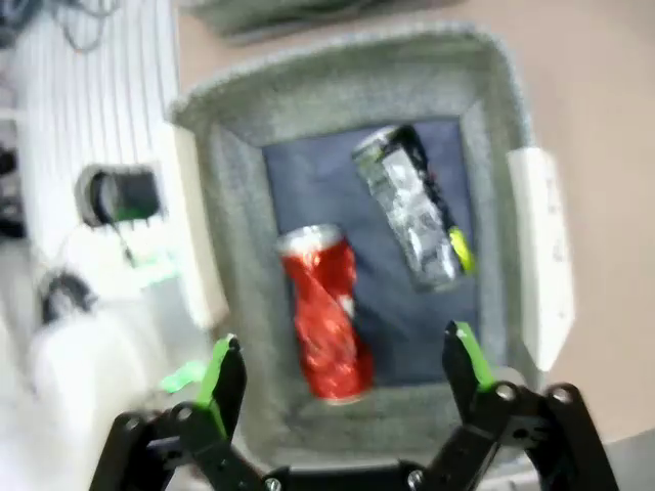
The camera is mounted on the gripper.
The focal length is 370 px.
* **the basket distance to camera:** 22.1 centimetres
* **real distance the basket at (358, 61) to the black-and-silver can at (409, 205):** 10.3 centimetres
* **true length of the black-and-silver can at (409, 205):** 12.7 centimetres
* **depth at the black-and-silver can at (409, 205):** 25.0 centimetres
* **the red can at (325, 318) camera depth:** 27.2 centimetres
